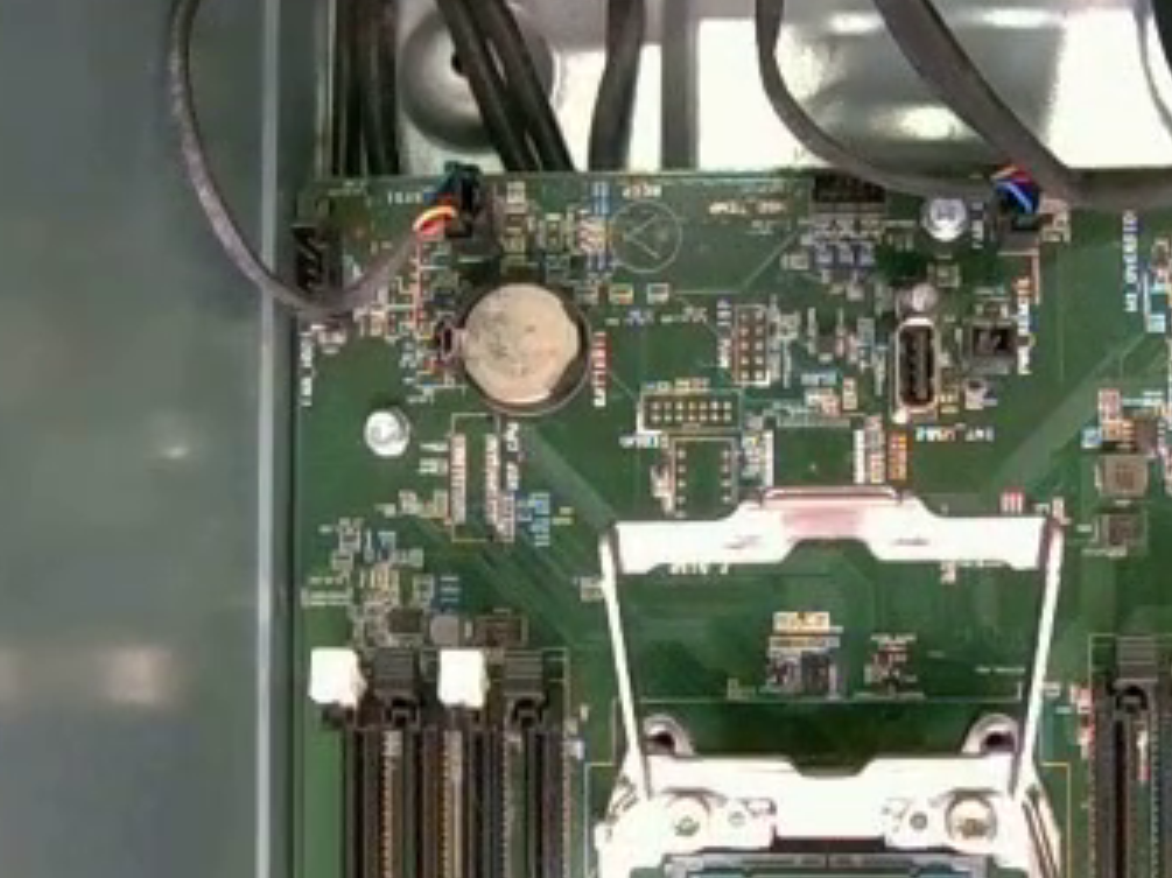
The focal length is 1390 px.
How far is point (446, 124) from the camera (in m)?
0.25
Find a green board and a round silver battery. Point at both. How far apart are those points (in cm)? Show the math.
Green board: at (795, 362), depth ≈ 23.2 cm
Round silver battery: at (519, 344), depth ≈ 22.8 cm
Offset in the image plane ≈ 4.6 cm
Depth offset = 23.2 − 22.8 = 0.4 cm
Distance = √(offset in the image plane² + depth offset²) = √(4.6² + 0.4²) = 4.6 cm
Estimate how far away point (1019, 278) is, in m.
0.23
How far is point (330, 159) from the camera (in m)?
0.25
